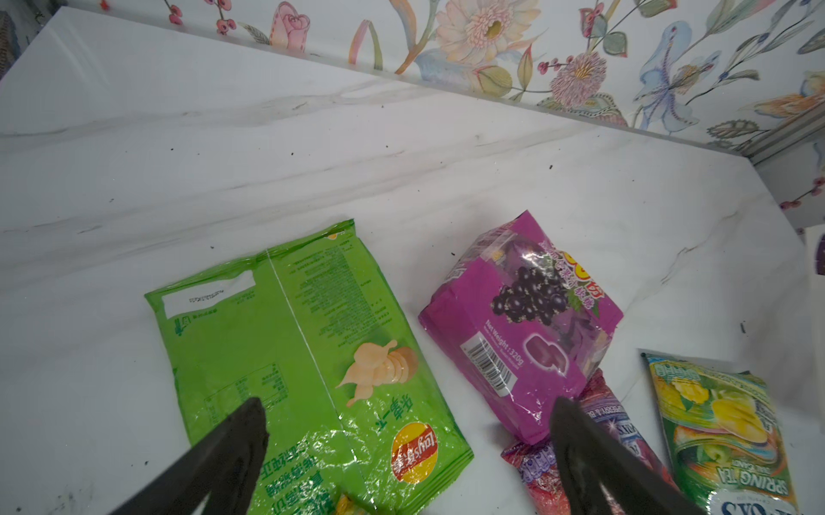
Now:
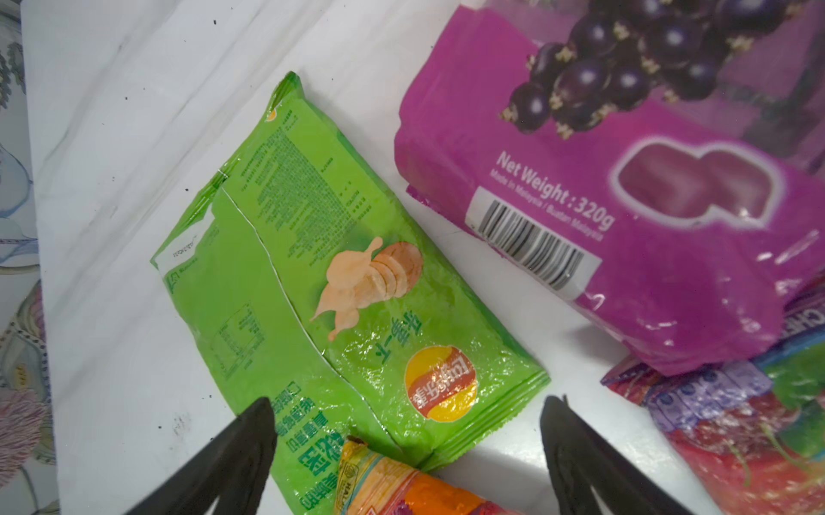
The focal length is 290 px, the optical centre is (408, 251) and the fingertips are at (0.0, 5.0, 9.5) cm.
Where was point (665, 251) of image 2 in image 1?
[539, 379]
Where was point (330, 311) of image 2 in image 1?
[353, 383]
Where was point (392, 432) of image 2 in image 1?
[374, 492]
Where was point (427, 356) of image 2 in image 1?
[410, 429]
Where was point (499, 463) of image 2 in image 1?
out of view
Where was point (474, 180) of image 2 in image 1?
[478, 328]
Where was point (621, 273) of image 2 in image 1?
[523, 386]
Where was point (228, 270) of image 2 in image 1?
[256, 330]
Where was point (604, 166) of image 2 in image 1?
[521, 338]
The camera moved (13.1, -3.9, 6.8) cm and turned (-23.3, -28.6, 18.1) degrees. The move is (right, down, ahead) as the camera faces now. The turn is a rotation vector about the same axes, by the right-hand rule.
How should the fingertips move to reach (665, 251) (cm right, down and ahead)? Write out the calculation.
Same point in image 1: (539, 379)
Lens distortion: small
With the camera's turn undone = (539, 379) rotated by (23.3, 28.6, -18.1) degrees = (800, 189)
Shift in x = 800 - 665 = 135 px
Pixels from centre = 800 - 408 = 392 px
Depth = (focal length * move right - pixels from centre * move ahead) / shift = (290 * 13.1 - 392 * 6.8) / 135 = (3799 - 2665.6) / 135 = 1133.4 / 135 = 8.4 cm
Right of the camera = (x - centre x) * depth / focal length = (665 - 408) * 8.4 / 290 = 7.4 cm
Down from the camera = (y - centre y) * depth / focal length = (251 - 251) * 8.4 / 290 = 0.0 cm
From the fingertips = (right, down, depth) - fingertips = (7.4, 0.0, 8.4) - (0.0, 5.0, 9.5) = (7.4, -5.0, -1.1) cm
Would the fingertips close on that exact spot? no
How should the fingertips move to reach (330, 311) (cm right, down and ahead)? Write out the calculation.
Same point in image 1: (353, 383)
Lens distortion: small
With the camera's turn undone = (353, 383) rotated by (23.3, 28.6, -18.1) degrees = (524, 247)
Shift in x = 524 - 330 = 194 px
Pixels from centre = 524 - 408 = 116 px
Depth = (focal length * move right - pixels from centre * move ahead) / shift = (290 * 13.1 - 116 * 6.8) / 194 = (3799 - 788.8) / 194 = 3010.2 / 194 = 15.5 cm
Right of the camera ≈ -4.2 cm
Down from the camera ≈ 3.0 cm
From the fingertips = (right, down, depth) - fingertips = (-4.2, 3.0, 15.5) - (0.0, 5.0, 9.5) = (-4.2, -2.0, 6.0) cm
Would the fingertips close on that exact spot? no
